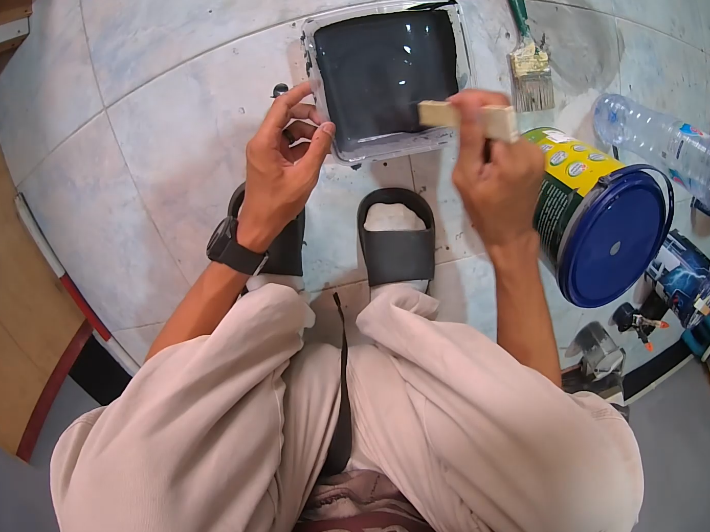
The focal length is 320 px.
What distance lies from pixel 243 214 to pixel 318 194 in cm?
14.0

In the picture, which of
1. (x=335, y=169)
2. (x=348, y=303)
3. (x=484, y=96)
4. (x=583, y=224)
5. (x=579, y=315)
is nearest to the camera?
(x=484, y=96)

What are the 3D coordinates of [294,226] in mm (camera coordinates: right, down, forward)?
(-76, -49, 388)

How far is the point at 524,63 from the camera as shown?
0.993ft

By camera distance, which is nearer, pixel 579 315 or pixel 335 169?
pixel 335 169

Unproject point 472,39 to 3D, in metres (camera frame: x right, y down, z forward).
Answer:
(0.146, -0.283, 0.300)

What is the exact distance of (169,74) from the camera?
0.296 metres

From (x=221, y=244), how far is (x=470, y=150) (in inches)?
9.23

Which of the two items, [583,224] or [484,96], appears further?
[583,224]

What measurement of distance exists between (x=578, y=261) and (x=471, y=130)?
7.51 inches

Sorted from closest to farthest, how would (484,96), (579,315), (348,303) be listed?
(484,96), (348,303), (579,315)

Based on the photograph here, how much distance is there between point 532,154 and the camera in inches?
7.41

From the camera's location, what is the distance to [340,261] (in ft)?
1.581

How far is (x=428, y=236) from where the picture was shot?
423 mm

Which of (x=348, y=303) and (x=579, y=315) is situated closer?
(x=348, y=303)

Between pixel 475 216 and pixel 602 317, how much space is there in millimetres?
716

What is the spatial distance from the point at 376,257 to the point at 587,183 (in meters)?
0.286

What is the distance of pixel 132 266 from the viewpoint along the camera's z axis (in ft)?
1.503

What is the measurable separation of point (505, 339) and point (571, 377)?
693 millimetres

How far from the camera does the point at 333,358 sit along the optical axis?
0.402 m

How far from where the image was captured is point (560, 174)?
0.948 feet

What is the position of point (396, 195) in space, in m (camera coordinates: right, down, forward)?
(0.056, -0.095, 0.414)

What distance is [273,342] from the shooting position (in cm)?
27.9
